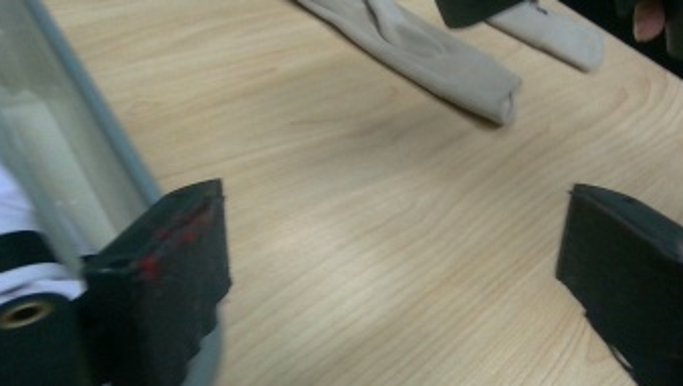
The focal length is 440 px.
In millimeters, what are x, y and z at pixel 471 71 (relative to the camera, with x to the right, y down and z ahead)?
(111, -103, 368)

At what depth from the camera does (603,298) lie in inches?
3.16

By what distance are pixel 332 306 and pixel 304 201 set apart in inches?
2.69

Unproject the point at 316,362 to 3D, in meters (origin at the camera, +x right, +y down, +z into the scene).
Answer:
(-0.012, 0.079, 0.205)

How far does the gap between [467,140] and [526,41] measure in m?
0.183

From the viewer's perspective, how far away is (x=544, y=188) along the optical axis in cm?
30.8

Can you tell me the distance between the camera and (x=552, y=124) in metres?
0.359

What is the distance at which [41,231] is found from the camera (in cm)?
15.4

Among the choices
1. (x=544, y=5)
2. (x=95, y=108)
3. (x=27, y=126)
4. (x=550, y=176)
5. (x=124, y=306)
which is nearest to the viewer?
(x=124, y=306)

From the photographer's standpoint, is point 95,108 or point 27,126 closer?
point 95,108

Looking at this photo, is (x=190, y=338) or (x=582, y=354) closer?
(x=190, y=338)

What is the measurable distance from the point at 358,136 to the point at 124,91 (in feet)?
0.526

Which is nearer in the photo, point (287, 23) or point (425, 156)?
point (425, 156)

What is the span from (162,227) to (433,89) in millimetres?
308

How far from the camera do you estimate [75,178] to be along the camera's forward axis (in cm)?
24.3

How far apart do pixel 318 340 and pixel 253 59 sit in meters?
0.226

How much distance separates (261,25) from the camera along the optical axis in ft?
1.235

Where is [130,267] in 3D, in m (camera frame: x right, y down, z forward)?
(-0.030, 0.011, 0.064)

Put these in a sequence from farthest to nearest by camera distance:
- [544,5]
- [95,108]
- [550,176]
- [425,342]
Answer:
[544,5] > [550,176] > [425,342] > [95,108]

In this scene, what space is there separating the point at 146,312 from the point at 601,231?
0.080 metres

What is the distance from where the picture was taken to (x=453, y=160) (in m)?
0.310

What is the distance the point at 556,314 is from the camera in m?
0.244

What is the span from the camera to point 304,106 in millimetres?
319
